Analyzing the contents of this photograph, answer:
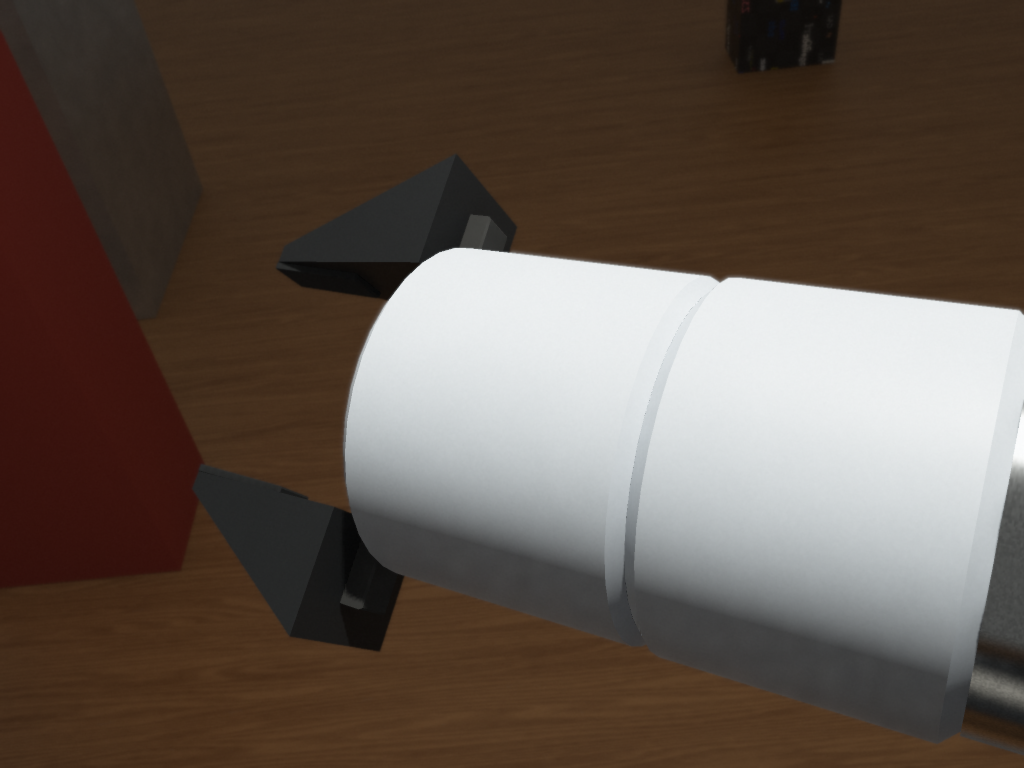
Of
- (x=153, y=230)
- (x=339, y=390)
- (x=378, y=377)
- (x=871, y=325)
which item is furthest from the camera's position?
(x=153, y=230)

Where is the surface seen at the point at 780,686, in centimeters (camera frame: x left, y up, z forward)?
(-4.5, -5.1, 16.2)

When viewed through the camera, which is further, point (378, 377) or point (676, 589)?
point (378, 377)

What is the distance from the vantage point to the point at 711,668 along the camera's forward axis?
0.170m

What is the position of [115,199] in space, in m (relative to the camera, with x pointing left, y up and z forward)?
(0.785, 0.365, 1.912)

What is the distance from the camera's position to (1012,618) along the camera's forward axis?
13.5cm

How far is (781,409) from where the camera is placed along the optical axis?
0.491 feet

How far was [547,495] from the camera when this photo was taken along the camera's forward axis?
0.542ft

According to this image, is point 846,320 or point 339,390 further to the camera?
point 339,390

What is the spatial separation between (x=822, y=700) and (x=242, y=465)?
1637mm

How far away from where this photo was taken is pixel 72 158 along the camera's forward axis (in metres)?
1.792

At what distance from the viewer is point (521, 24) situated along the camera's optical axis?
2.985 meters

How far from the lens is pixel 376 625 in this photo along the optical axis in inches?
8.70

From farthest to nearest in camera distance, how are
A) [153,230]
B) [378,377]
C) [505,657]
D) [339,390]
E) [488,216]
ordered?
[153,230] > [339,390] > [505,657] > [488,216] > [378,377]

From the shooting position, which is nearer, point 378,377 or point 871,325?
point 871,325

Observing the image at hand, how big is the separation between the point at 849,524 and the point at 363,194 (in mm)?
2287

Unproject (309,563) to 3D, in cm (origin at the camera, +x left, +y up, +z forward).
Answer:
(4.1, -3.7, 19.8)

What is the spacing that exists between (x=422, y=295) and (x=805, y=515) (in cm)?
8.4

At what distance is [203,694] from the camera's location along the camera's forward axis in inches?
54.26

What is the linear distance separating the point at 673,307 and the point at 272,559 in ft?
0.329

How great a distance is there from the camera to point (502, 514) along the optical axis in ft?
0.560

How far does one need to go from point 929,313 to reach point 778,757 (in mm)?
1206

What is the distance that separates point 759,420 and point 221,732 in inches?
53.03
